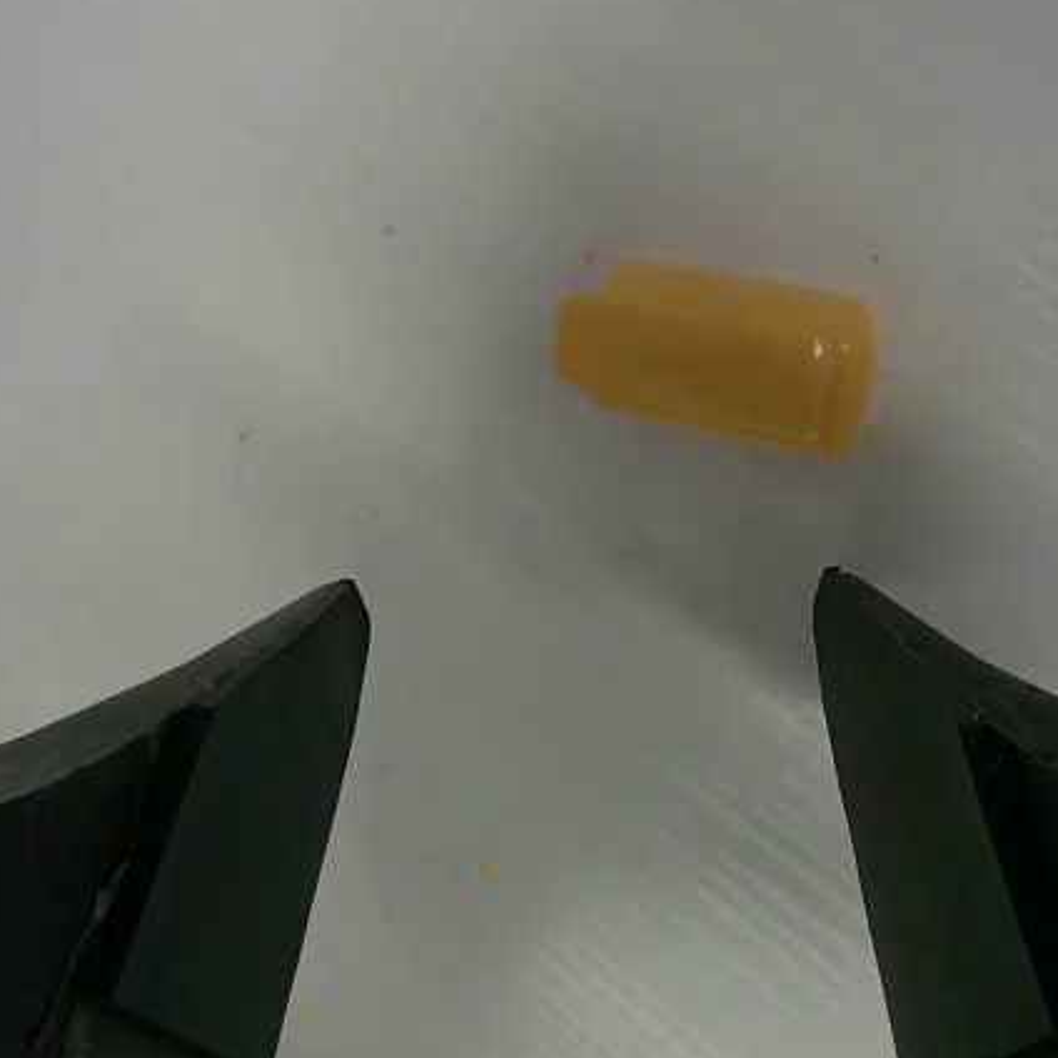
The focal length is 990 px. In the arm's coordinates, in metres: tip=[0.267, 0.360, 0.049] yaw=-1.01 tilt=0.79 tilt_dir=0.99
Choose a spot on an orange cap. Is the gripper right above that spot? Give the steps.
Orange cap: pixel (717, 355)
Where the gripper would land: (641, 564)
Offset right in the picture ≈ 0.017 m
Offset up in the picture ≈ 0.036 m
Picture right, in the arm's axes = (cos(yaw), sin(yaw)) = (cos(-1.01), sin(-1.01)) = (0.532, -0.847)
Picture up, in the arm's axes = (-sin(yaw), cos(yaw)) = (0.847, 0.532)
Move = offset right × picture right + offset up × picture up = 0.017 × (0.532, -0.847) + 0.036 × (0.847, 0.532) = (0.040, 0.005) m
New position = tip + move = (0.267, 0.360) + (0.040, 0.005) = (0.307, 0.365) m
Distance to move = √(0.040² + 0.005²) = 0.040 m
Lined up (within 0.02 m)? 0.040 ≥ 0.02, so no
